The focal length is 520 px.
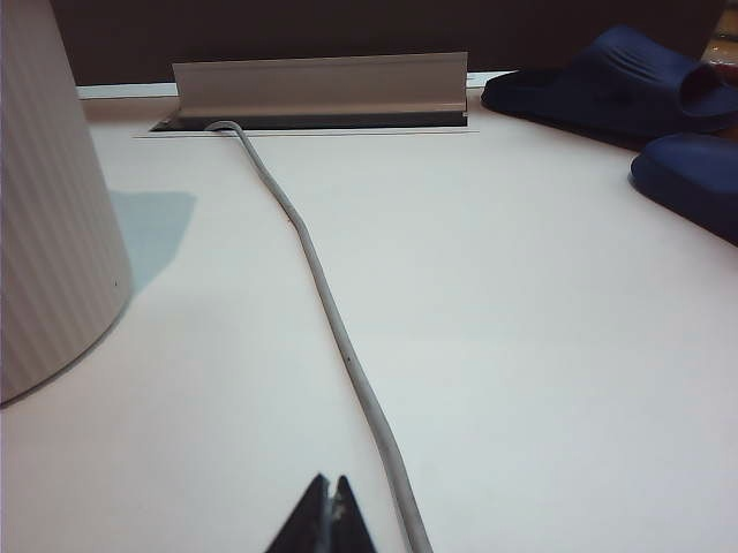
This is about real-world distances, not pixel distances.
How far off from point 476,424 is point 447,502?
43 millimetres

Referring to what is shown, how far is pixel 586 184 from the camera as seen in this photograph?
0.435m

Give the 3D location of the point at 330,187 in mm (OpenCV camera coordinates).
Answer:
(-41, -78, 467)

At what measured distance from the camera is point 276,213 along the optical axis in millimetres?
433

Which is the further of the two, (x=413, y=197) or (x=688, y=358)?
(x=413, y=197)

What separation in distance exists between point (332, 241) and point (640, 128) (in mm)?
293

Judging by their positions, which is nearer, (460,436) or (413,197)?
(460,436)

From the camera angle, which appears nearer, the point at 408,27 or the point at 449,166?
the point at 449,166

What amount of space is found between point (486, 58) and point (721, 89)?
0.281 metres

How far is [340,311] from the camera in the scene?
320 mm

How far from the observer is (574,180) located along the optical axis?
44.3 centimetres

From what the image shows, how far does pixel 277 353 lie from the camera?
29.6 cm

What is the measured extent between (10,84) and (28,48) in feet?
0.064

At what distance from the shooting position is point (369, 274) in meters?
0.352

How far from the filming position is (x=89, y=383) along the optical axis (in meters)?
0.287

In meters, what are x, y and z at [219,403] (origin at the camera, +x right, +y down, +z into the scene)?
(-0.080, 0.066, 0.268)

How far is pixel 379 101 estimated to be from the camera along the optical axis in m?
0.659
